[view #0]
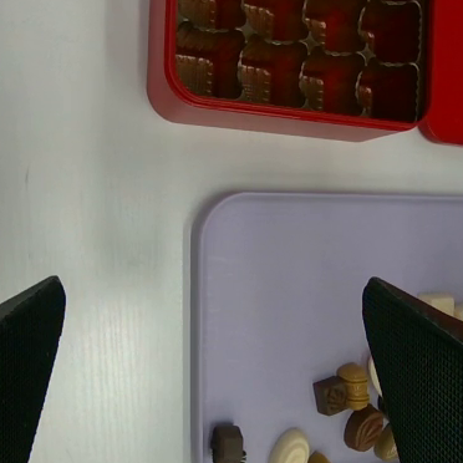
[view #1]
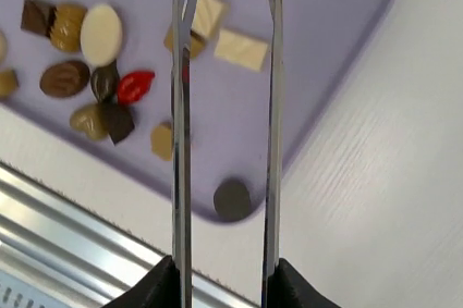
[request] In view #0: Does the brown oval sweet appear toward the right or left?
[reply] Right.
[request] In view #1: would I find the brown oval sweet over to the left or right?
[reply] Left.
